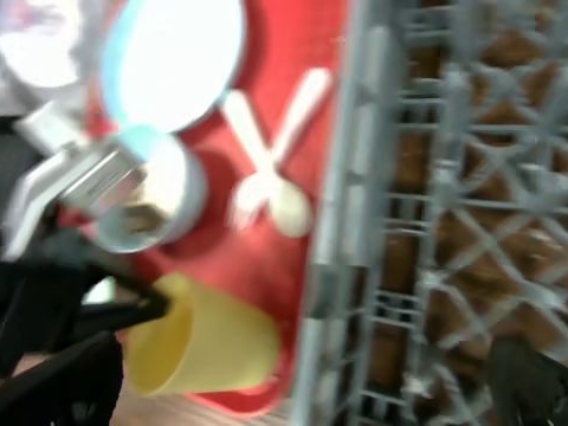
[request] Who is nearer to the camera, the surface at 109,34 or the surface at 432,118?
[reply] The surface at 432,118.
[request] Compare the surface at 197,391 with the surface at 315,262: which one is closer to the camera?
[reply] The surface at 315,262.
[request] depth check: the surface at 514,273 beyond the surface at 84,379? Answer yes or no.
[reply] Yes.
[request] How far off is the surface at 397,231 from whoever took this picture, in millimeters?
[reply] 275 mm.
